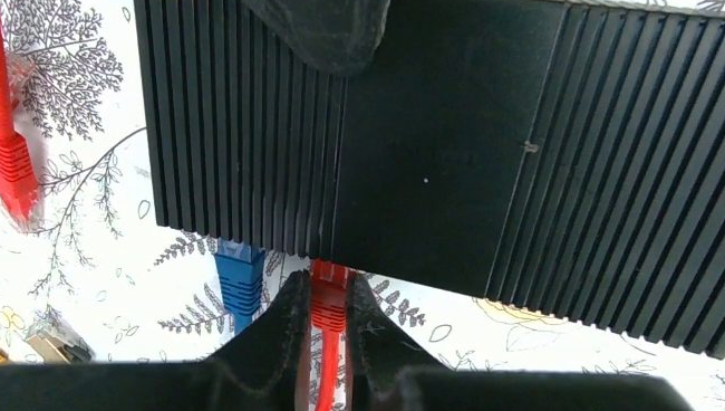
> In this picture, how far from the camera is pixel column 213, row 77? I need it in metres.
0.111
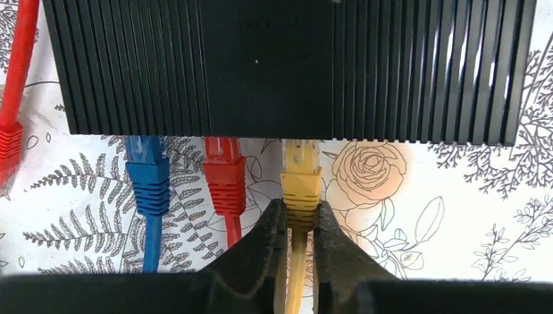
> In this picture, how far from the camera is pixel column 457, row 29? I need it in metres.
0.095
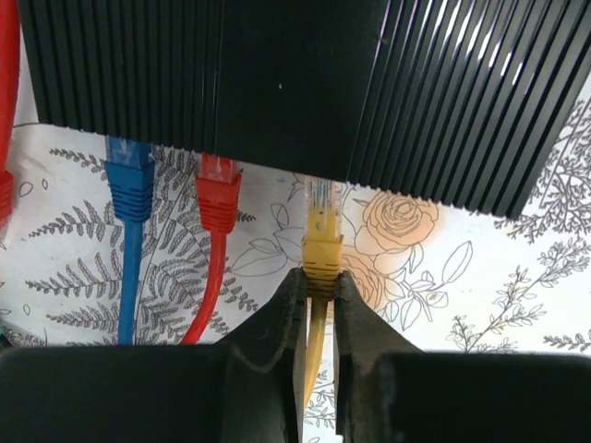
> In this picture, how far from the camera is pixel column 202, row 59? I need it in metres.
0.102
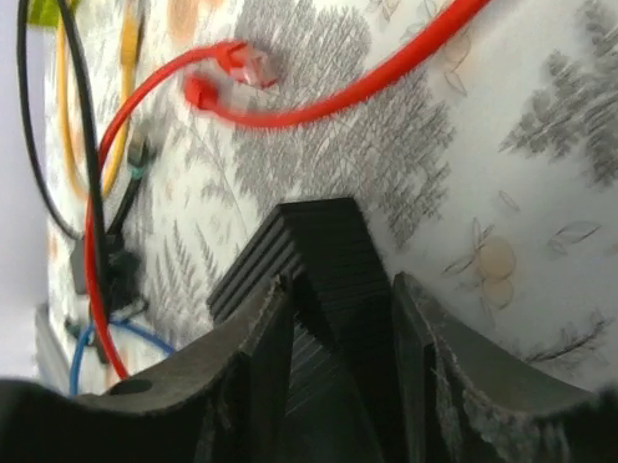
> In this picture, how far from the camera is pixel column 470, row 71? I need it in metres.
0.127
